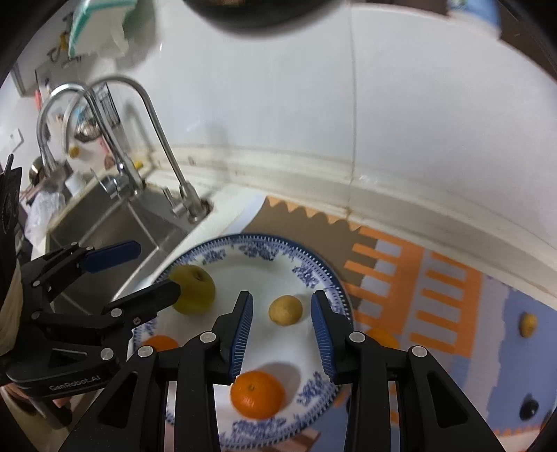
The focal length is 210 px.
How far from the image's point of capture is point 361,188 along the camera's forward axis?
9.22 inches

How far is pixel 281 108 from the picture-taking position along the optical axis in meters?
0.22

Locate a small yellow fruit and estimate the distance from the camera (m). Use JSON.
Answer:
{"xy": [285, 309], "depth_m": 0.169}

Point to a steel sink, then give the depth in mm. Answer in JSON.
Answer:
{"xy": [111, 229], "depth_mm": 372}

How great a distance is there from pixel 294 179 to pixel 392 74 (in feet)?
0.61

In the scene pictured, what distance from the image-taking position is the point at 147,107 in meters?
0.19

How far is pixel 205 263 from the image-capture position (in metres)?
0.23

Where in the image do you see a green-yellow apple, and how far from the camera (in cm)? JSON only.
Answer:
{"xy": [193, 290], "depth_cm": 17.3}

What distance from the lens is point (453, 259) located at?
18.6 centimetres

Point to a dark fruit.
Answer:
(529, 407)

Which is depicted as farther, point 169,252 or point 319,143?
point 169,252

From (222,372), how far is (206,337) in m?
0.02

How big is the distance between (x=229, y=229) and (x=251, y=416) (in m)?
0.22

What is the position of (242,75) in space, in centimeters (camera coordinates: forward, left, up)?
(20.7, 4.9, 20.4)

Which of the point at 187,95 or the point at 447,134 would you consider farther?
the point at 187,95

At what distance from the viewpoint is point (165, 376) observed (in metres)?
0.06

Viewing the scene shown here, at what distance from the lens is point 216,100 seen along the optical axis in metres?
0.26

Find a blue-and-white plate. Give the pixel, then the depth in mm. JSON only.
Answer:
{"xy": [313, 264], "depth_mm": 205}

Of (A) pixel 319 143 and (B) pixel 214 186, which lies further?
(B) pixel 214 186

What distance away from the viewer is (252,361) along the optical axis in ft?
0.52

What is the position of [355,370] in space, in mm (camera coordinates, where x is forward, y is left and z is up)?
(65, -27, -48)

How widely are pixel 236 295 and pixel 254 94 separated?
0.785 ft

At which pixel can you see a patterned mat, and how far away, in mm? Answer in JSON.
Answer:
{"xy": [435, 296], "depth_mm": 171}
